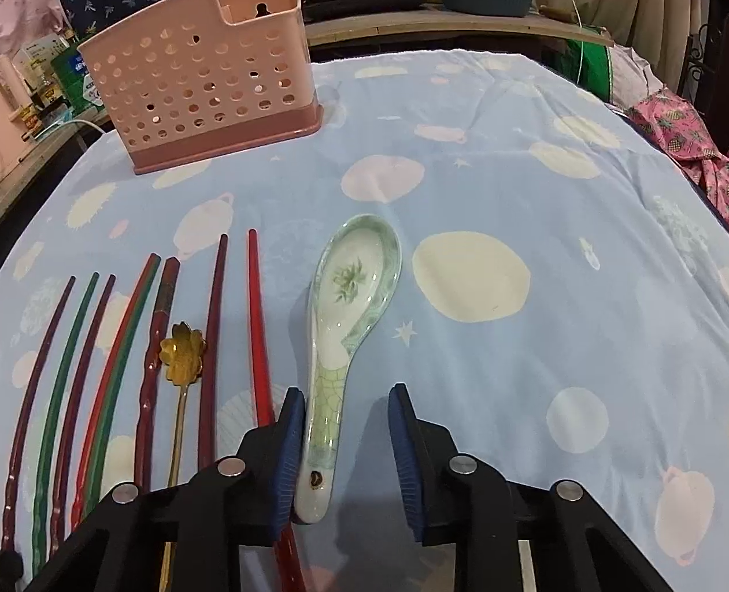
farther of the red chopstick located at column 259, row 338 and the surface at column 55, row 249: The surface at column 55, row 249.
the surface at column 187, row 81 range from camera: 0.214 m.
depth to the surface at column 393, row 330: 0.142 m.
farther from viewpoint the surface at column 535, row 505 vs the surface at column 365, row 234: The surface at column 365, row 234.
